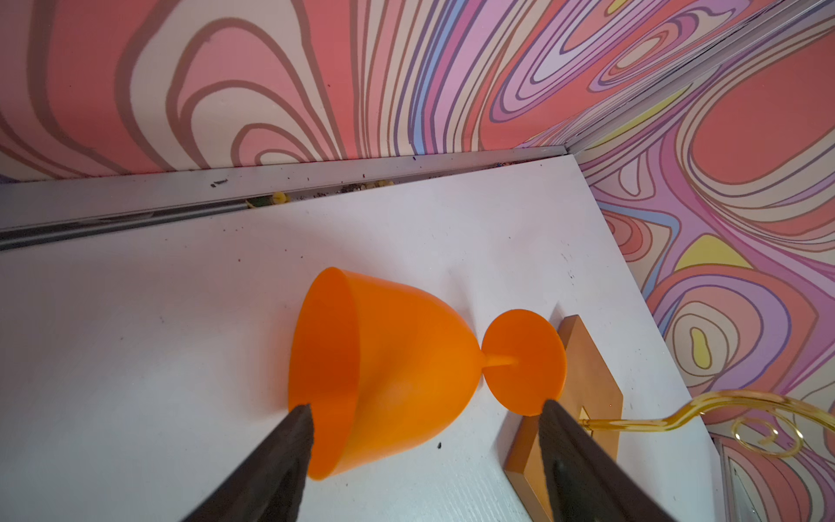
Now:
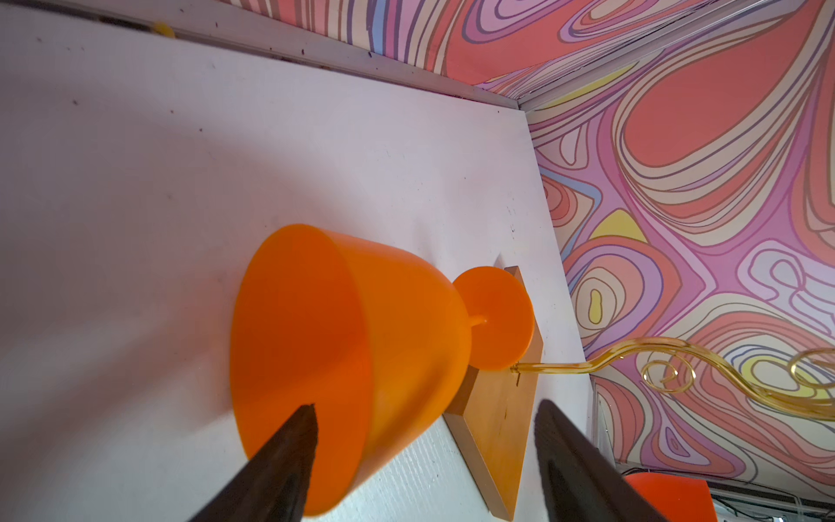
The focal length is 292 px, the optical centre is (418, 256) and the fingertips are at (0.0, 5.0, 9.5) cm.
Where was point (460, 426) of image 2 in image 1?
[523, 485]
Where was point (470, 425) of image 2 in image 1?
[533, 485]
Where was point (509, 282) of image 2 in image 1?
[540, 322]
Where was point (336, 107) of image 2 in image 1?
[387, 208]
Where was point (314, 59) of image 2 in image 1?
[372, 178]
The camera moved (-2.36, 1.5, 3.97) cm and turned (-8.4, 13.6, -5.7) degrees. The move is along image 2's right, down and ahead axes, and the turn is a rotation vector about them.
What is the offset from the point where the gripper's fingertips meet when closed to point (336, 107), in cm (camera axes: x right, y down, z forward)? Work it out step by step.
Same point in image 1: (387, 208)
Lens distortion: small, but non-square pixels can throw off triangulation
Depth by eye ≈ 19.7 cm
Right of the camera ≈ -5.6 cm
Down from the camera ≈ -9.5 cm
Offset = (right, down, depth) - fingertips = (-5.6, -9.5, 19.7) - (0.0, 5.0, 9.5) = (-5.6, -14.5, 10.2) cm
If I closed now, would that point be between the fingertips? no
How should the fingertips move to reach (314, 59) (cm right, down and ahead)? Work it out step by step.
Same point in image 1: (372, 178)
Lens distortion: small, but non-square pixels can throw off triangulation
Depth by eye ≈ 20.8 cm
Right of the camera ≈ -7.5 cm
Down from the camera ≈ -13.2 cm
Offset = (right, down, depth) - fingertips = (-7.5, -13.2, 20.8) - (0.0, 5.0, 9.5) = (-7.5, -18.2, 11.3) cm
If I closed now, would that point be between the fingertips? no
